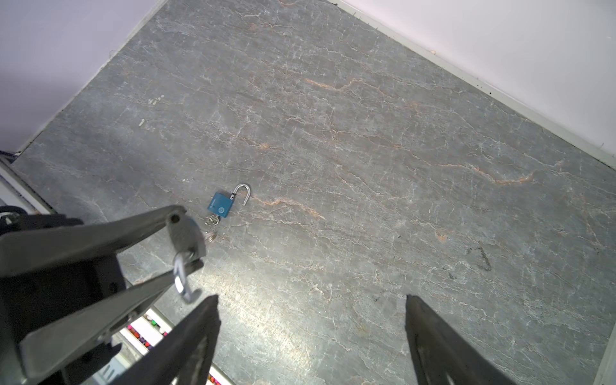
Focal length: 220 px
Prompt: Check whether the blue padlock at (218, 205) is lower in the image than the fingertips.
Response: No.

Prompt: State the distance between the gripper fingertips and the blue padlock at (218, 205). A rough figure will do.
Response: About 36 centimetres.

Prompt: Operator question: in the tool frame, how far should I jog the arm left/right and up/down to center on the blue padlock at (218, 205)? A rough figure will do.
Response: Left by 17 centimetres, down by 13 centimetres.

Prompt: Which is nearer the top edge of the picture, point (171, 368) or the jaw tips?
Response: The jaw tips.

